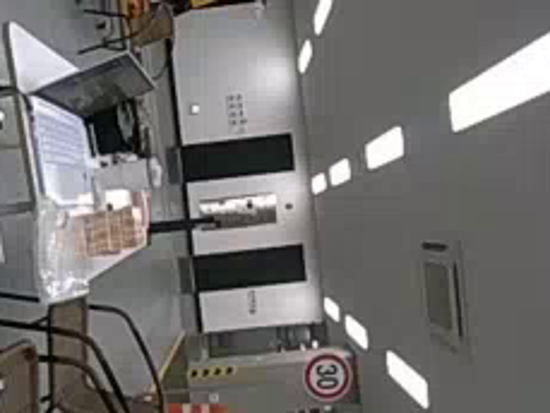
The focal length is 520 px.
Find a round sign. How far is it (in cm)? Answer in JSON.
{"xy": [330, 373], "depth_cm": 488.1}
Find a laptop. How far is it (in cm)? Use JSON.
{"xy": [92, 90], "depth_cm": 122.9}
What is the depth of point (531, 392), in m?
3.076
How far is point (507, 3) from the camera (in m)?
2.865
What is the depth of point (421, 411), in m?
5.164
